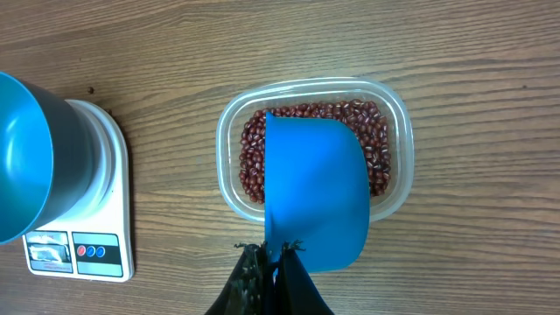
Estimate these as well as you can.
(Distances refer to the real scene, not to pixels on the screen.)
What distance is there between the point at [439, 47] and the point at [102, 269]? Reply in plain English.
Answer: Estimated: 448 mm.
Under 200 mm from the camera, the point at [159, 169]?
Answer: No
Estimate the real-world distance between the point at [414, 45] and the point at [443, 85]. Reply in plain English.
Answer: 48 mm
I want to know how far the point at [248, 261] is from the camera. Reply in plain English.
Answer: It's 77 mm away.
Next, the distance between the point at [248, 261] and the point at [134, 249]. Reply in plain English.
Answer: About 334 mm apart.
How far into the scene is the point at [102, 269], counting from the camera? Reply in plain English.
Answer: The camera is 342 mm from the point at [102, 269].
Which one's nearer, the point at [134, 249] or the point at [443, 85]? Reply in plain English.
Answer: That's the point at [443, 85].
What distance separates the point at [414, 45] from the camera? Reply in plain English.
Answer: It's 279 mm away.
